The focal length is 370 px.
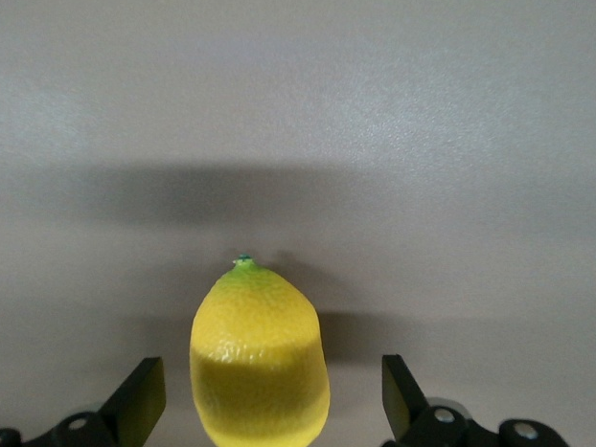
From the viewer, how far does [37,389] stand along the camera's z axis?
0.213 meters

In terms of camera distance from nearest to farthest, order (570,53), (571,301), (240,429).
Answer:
(240,429) < (570,53) < (571,301)

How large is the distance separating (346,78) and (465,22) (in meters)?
0.059

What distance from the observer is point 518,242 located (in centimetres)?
18.5

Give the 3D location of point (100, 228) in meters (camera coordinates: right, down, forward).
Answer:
(-0.104, 0.003, 0.193)

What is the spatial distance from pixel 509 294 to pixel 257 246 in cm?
13.3

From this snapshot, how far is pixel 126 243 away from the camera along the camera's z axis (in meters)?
0.194

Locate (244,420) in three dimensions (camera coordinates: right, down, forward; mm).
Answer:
(-21, 78, 144)

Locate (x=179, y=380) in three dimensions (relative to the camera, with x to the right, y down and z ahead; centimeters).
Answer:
(-6.7, 8.9, 20.8)

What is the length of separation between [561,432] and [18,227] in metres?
0.315

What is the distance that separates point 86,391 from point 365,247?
0.589 ft

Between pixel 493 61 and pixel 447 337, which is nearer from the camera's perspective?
pixel 493 61

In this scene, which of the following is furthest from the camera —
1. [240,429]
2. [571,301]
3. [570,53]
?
[571,301]

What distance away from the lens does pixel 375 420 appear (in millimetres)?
207

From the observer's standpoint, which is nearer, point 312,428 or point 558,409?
point 312,428

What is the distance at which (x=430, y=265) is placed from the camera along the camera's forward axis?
189 millimetres

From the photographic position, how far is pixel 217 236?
0.627 feet

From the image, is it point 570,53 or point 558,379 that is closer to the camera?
point 570,53

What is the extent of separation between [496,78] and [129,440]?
0.208 m

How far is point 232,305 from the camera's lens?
0.157 meters

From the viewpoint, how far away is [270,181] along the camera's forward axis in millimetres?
185

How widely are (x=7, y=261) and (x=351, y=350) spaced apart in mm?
193

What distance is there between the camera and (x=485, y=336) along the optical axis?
19.5cm
